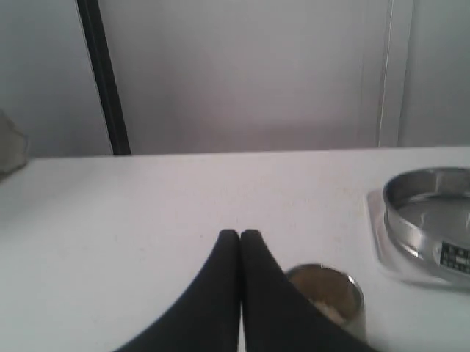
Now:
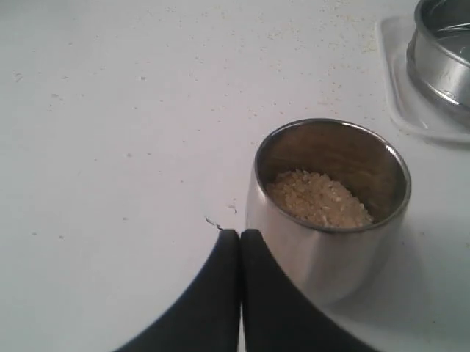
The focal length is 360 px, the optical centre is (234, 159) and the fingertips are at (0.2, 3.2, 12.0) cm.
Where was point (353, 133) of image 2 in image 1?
[330, 273]
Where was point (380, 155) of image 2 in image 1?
[349, 283]
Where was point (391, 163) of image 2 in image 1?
[352, 289]
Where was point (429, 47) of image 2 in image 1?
[393, 215]
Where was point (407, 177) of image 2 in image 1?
[361, 296]
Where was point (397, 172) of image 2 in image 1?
[357, 293]
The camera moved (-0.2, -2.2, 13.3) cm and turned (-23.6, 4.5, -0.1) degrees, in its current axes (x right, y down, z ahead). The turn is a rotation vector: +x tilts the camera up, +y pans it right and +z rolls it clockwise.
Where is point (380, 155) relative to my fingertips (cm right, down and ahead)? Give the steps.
Same point in image 1: (349, 283)
Lens distortion: small
With the camera's turn undone = (349, 283) rotated by (23.6, -4.5, 0.1) degrees = (313, 129)
Shift in x = 313 - 380 = -67 px
Pixels from centre = 313 - 234 = 79 px
Depth = (focal length * move right - pixels from centre * move ahead) / shift = (360 * (-0.2) - 79 * 13.3) / (-67) = (-72 - 1050.7) / (-67) = -1122.7 / (-67) = 16.8 cm
Right of the camera = (x - centre x) * depth / focal length = (380 - 234) * 16.8 / 360 = 6.8 cm
Down from the camera = (y - centre y) * depth / focal length = (155 - 159) * 16.8 / 360 = -0.2 cm
From the fingertips = (right, down, depth) - fingertips = (6.8, -0.2, 16.8) - (0.2, 3.2, 12.0) = (6.6, -3.4, 4.8) cm
Is that point where the fingertips would close? no
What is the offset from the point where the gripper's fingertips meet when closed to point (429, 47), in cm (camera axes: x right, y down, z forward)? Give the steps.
Same point in image 1: (393, 215)
Lens distortion: small
With the camera's turn undone = (393, 215) rotated by (23.6, -4.5, 0.1) degrees = (363, 65)
Shift in x = 363 - 429 = -66 px
Pixels from centre = 363 - 234 = 129 px
Depth = (focal length * move right - pixels from centre * move ahead) / shift = (360 * (-0.2) - 129 * 13.3) / (-66) = (-72 - 1715.7) / (-66) = -1787.7 / (-66) = 27.1 cm
Right of the camera ~ 14.5 cm
Down from the camera ~ -8.4 cm
From the fingertips = (right, down, depth) - fingertips = (14.5, -8.4, 27.1) - (0.2, 3.2, 12.0) = (14.3, -11.6, 15.1) cm
Is that point where the fingertips would close? no
